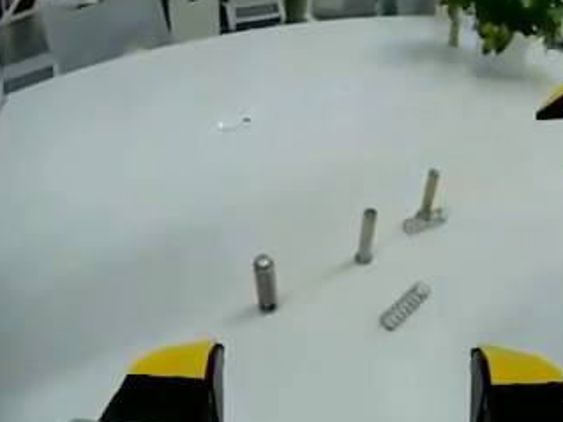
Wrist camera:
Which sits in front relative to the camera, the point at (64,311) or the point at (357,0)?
point at (64,311)
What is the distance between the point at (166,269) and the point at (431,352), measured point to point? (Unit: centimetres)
24.7
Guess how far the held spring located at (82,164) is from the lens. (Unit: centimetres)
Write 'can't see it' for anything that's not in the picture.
can't see it
